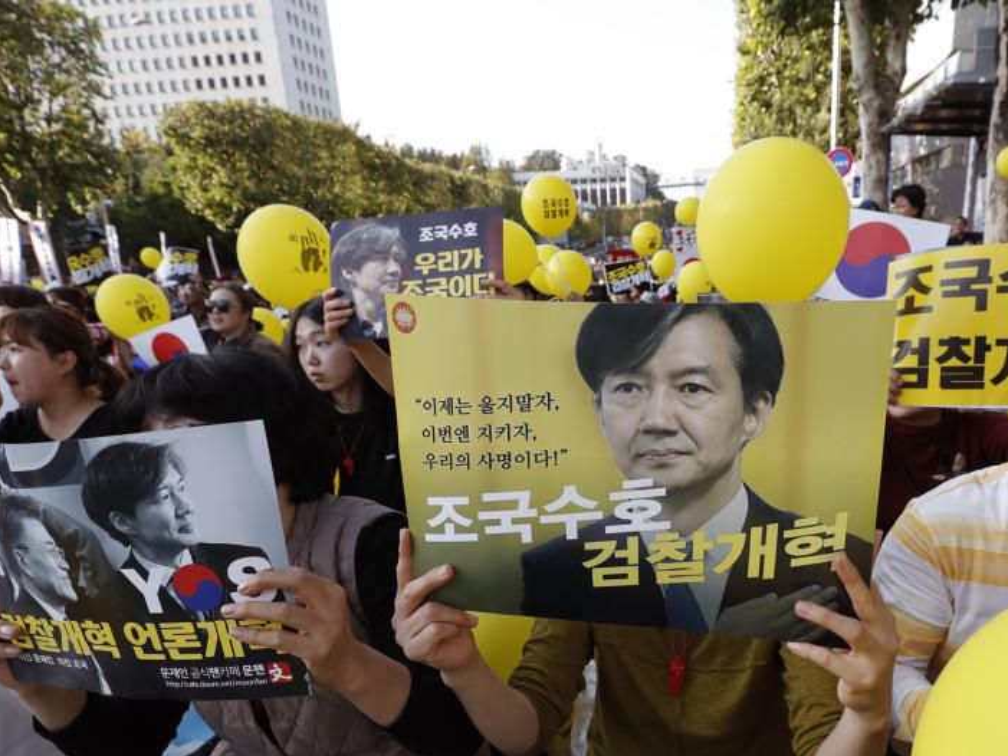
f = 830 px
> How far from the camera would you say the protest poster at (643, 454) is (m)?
0.615 metres.
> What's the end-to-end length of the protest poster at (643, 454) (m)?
0.355 metres.
